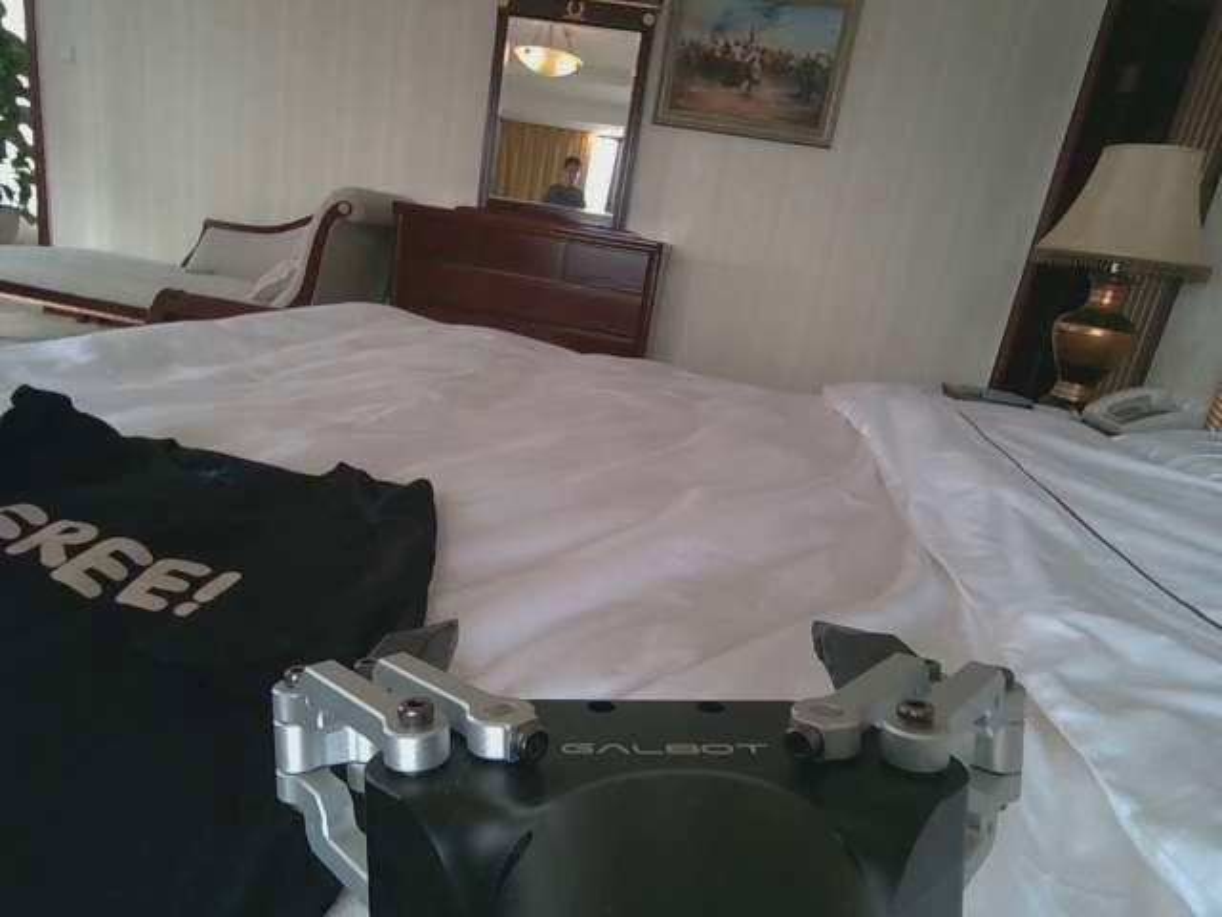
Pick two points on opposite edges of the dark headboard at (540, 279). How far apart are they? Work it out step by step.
True span ≈ 112.6 cm
Endpoints: (397, 252), (654, 301)
Span in pixels = √((654 − 397)² + (301 − 252)²) = 262 px
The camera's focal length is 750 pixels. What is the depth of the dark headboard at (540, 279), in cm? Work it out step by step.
Distance from the camera = focal length × true span ÷ span in pixels = 750 × 112.6 ÷ 262 = 322.3 cm
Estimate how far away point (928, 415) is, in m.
1.161
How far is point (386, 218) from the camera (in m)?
3.155
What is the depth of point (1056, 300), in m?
3.177
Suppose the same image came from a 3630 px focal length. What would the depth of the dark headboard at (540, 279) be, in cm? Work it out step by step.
Distance from the camera = focal length × true span ÷ span in pixels = 3630 × 112.6 ÷ 262 = 1560.1 cm
